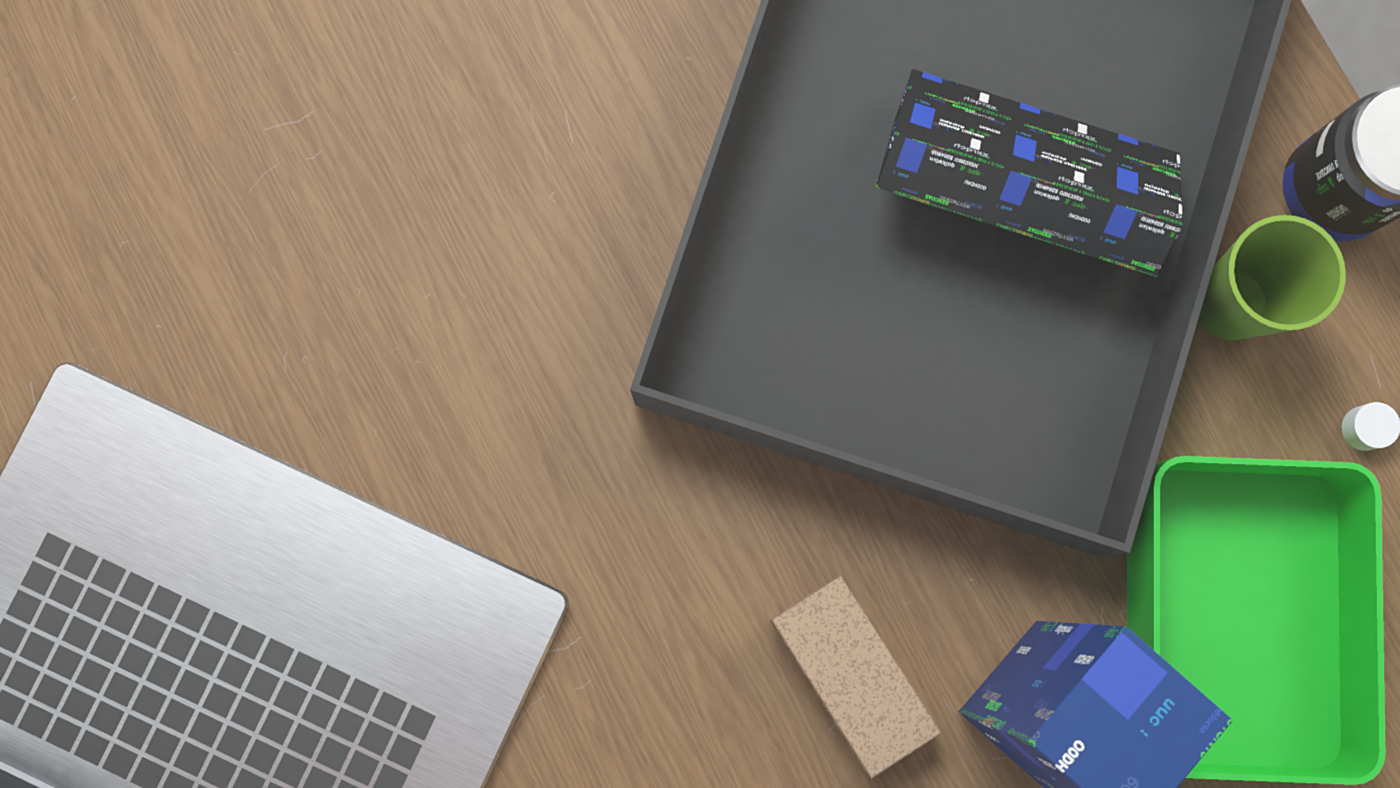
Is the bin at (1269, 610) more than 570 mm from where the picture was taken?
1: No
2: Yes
2: Yes
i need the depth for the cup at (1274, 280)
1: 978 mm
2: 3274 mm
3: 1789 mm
1: 978 mm
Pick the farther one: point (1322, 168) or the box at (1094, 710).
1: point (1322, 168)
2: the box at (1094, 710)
1: point (1322, 168)
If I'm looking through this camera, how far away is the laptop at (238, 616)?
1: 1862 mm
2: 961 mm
2: 961 mm
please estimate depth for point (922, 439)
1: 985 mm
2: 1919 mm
1: 985 mm
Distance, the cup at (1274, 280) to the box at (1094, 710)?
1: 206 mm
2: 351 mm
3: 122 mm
2: 351 mm
